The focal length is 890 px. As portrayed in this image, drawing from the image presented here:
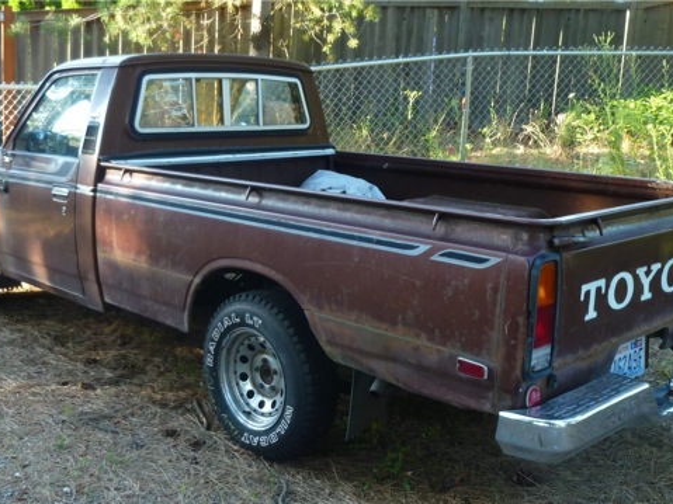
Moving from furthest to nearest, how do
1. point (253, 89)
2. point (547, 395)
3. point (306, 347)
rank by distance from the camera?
1. point (253, 89)
2. point (306, 347)
3. point (547, 395)

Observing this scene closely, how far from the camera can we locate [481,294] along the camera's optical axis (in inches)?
126

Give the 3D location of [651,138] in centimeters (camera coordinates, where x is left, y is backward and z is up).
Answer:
(-327, -924, 118)

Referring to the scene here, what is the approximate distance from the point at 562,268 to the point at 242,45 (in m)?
7.04

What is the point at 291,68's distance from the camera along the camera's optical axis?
590 cm

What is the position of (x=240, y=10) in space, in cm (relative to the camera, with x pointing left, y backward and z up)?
(100, -940, 254)

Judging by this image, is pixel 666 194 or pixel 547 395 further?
pixel 666 194

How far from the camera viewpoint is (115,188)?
4.71 metres

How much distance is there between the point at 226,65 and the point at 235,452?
240 cm

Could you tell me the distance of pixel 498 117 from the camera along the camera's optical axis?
11724 millimetres

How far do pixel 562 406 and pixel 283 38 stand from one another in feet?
23.4

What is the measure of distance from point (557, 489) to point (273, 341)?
146 cm

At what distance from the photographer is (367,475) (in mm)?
4155

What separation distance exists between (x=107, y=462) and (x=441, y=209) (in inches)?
81.0

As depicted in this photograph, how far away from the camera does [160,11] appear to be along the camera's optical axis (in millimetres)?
8302

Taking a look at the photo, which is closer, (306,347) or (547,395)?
(547,395)

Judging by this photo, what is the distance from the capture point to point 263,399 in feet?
13.9

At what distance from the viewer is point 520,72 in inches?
468

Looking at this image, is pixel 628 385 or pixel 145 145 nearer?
pixel 628 385

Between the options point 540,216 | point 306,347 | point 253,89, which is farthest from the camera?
point 253,89

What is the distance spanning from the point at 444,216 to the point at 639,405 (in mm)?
1046

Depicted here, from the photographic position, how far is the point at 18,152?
18.3ft

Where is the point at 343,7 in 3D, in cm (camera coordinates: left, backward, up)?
(-7, -873, 239)
